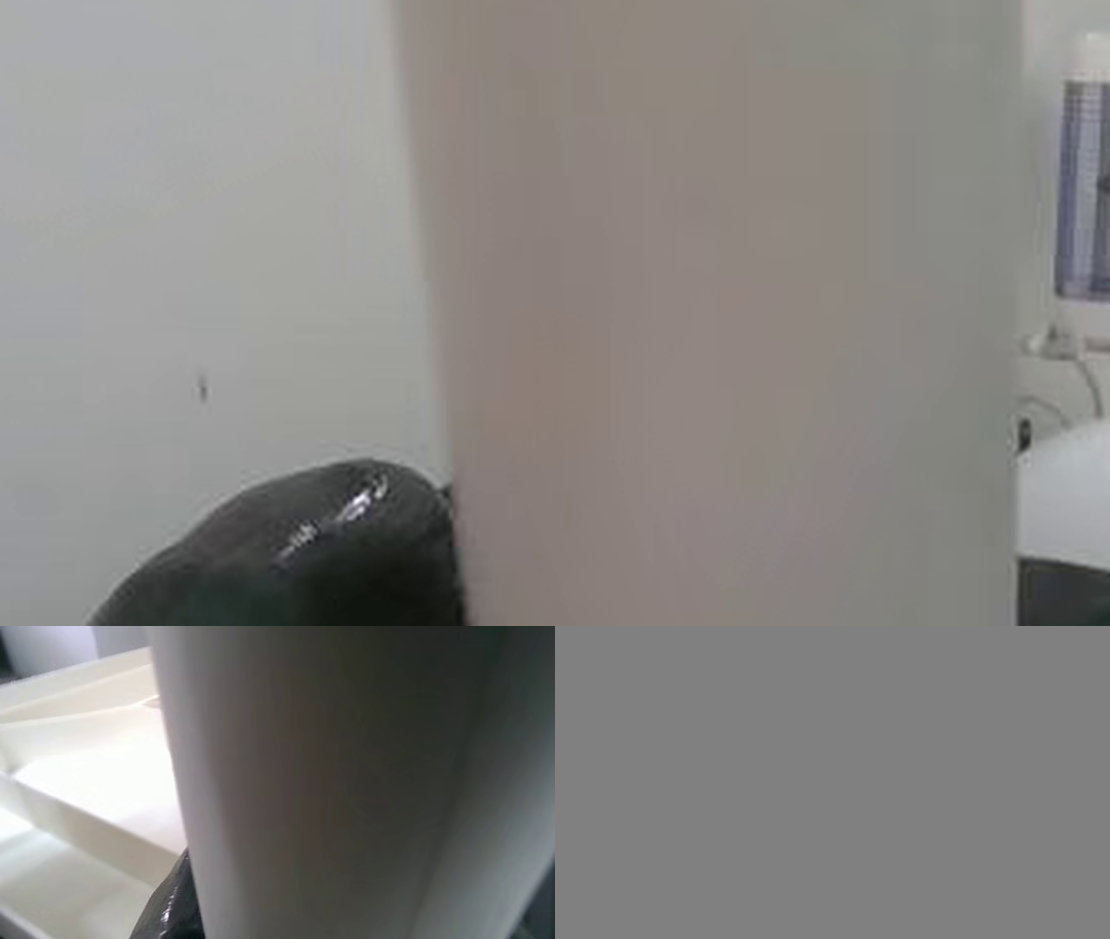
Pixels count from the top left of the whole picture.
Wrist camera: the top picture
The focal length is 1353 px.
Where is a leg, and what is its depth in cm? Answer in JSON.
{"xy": [718, 478], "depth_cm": 7.4}
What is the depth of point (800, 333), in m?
0.073
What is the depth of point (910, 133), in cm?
7.2
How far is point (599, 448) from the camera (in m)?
0.075
